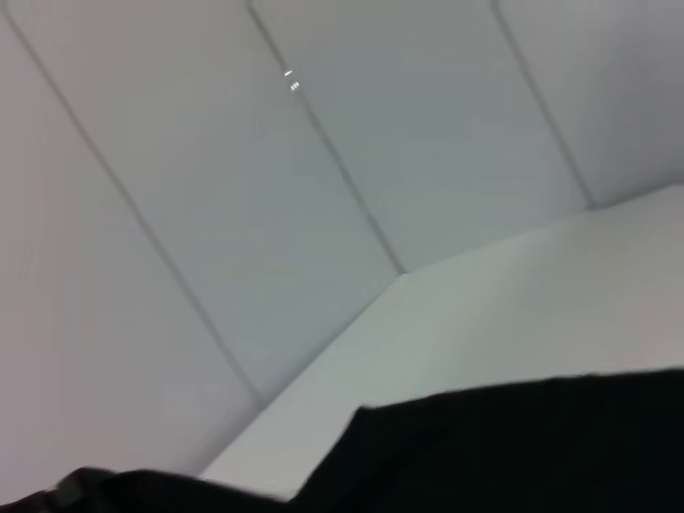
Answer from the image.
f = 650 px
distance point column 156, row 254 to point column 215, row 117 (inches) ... 9.4
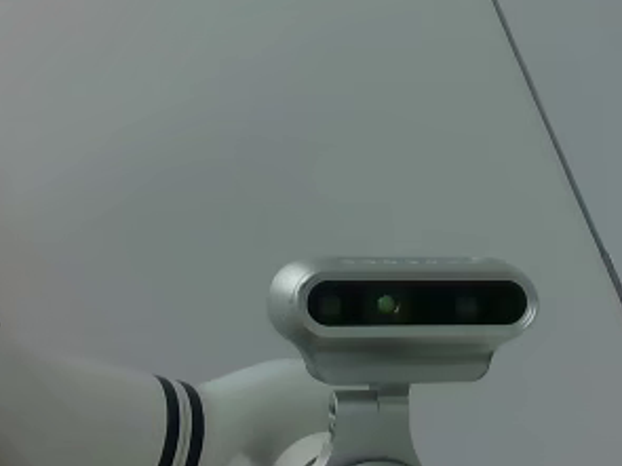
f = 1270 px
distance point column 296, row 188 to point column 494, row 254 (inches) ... 5.4
